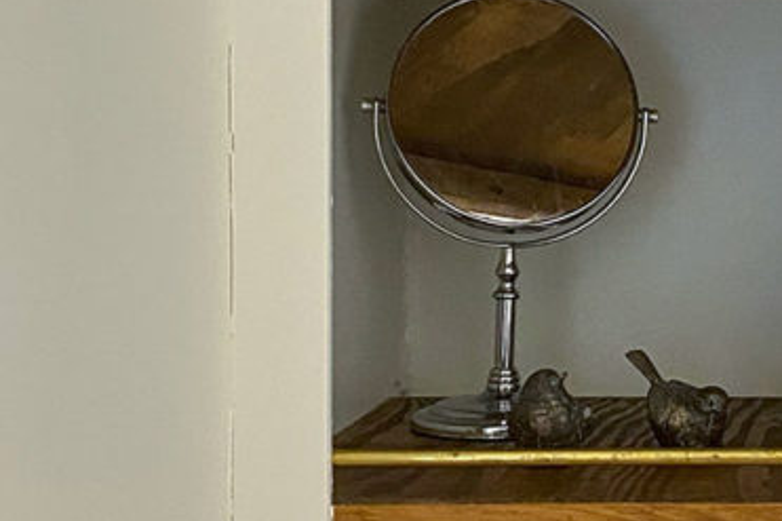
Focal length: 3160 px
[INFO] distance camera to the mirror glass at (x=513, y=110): 233.2 centimetres
